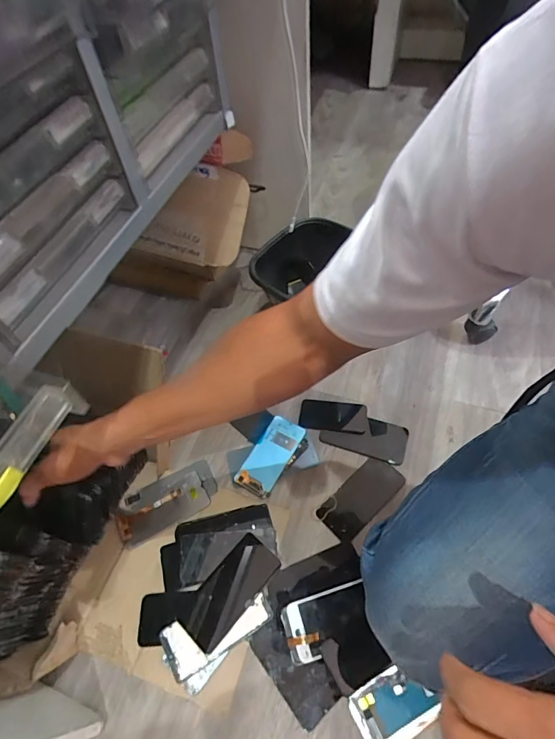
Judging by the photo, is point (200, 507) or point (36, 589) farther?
point (200, 507)

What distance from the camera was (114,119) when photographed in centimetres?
48.0

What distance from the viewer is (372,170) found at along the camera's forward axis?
1.295 meters

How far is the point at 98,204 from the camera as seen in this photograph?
1.573ft

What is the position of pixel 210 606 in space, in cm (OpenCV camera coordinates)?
(-10.3, 36.2, 61.7)

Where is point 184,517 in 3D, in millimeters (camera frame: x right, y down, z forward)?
(-159, 253, 691)

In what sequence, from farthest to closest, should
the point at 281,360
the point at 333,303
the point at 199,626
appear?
1. the point at 199,626
2. the point at 281,360
3. the point at 333,303

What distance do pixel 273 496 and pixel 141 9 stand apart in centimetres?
68.7

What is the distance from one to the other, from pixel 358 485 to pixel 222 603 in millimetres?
292

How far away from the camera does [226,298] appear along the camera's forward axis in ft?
3.341

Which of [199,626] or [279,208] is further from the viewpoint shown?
[279,208]

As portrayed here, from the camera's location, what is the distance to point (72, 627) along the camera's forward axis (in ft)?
1.888

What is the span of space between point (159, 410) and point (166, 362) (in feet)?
1.696

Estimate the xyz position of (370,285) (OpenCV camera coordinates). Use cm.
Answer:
(6.6, -5.9, 28.6)

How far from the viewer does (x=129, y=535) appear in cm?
68.0

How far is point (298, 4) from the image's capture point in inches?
22.03

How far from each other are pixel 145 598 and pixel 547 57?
2.426ft

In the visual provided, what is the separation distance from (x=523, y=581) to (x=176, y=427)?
35.2cm

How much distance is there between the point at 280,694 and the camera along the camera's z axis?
58.1 centimetres

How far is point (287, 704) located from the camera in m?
0.577

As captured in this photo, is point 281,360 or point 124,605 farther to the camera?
point 124,605

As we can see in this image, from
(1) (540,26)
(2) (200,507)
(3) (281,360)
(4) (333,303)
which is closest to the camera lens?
(1) (540,26)

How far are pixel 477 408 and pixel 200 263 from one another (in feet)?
2.079
